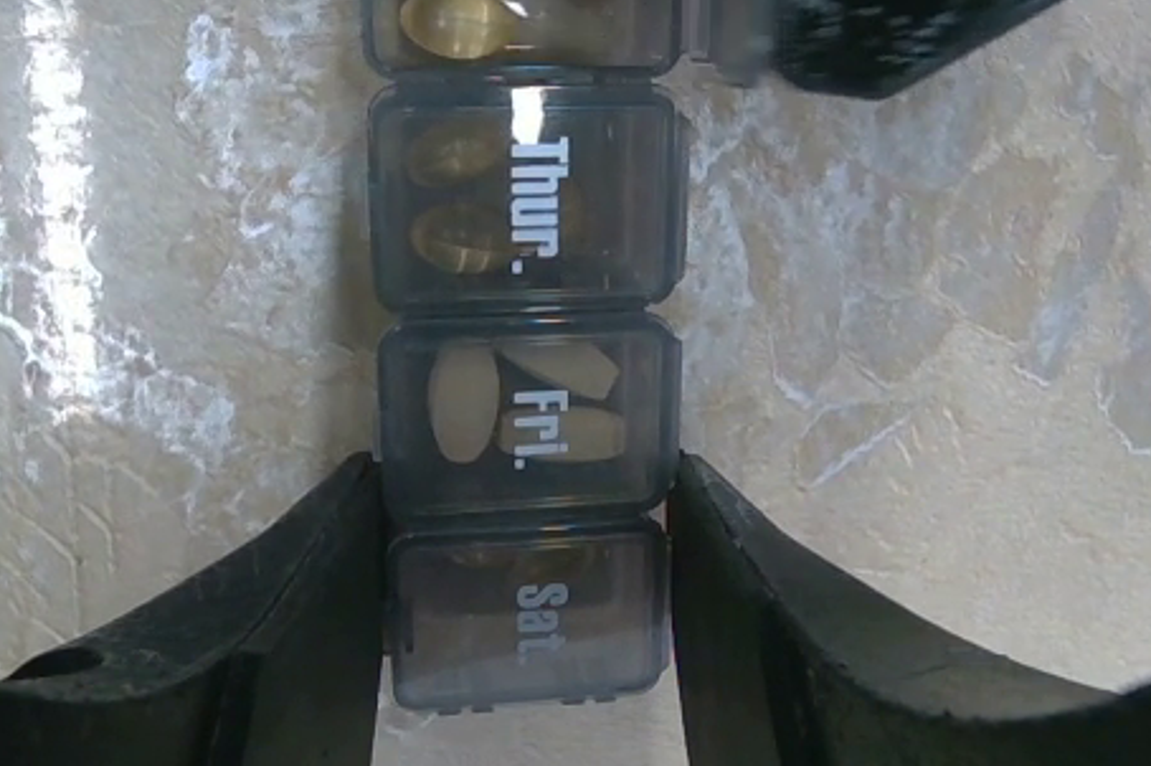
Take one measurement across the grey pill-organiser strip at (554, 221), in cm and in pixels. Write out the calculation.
Real size ≈ 3.9 cm
Opposite edges: (371, 221), (685, 221)
Size in pixels = 685 − 371 = 314 px
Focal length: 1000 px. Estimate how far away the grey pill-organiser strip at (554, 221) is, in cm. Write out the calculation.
Distance = focal length × real size / size in pixels = 1000 × 3.9 / 314 = 12.4 cm
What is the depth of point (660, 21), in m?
0.121
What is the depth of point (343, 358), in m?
0.146
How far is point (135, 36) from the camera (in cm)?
13.0
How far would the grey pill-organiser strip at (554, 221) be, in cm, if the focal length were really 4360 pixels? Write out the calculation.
Distance = focal length × real size / size in pixels = 4360 × 3.9 / 314 = 54.2 cm
